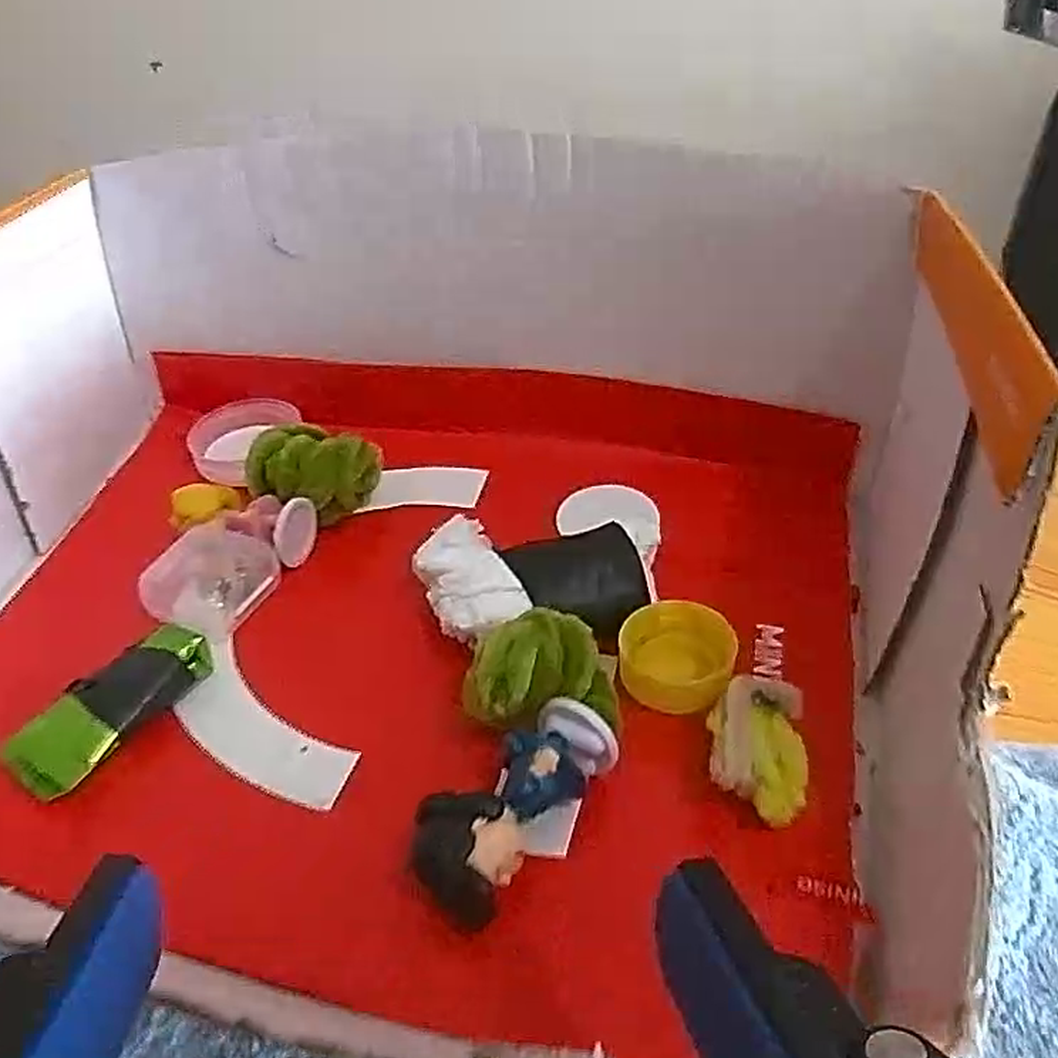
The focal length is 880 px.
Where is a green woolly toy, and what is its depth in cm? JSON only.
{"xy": [295, 458], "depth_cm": 26.4}
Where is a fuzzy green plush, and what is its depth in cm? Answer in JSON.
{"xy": [539, 657], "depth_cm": 19.6}
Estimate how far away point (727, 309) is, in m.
0.24
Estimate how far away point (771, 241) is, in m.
0.22
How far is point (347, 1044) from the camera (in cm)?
11.6
